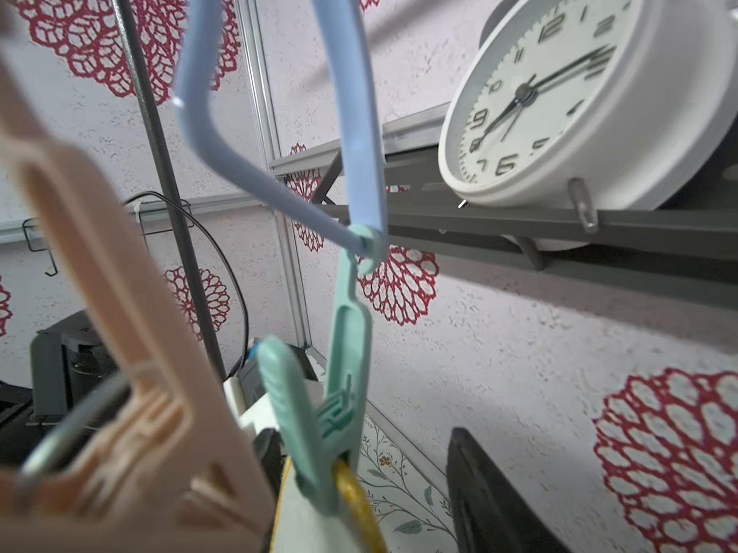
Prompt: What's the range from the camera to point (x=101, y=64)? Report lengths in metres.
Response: 0.540 metres

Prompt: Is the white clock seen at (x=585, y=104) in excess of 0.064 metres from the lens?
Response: Yes

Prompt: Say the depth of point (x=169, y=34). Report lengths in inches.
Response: 23.1 inches

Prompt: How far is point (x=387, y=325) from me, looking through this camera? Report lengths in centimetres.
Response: 50.2 centimetres

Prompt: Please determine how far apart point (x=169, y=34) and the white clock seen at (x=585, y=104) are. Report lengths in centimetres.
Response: 77.2 centimetres

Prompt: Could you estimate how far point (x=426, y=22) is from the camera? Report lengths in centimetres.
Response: 29.9 centimetres

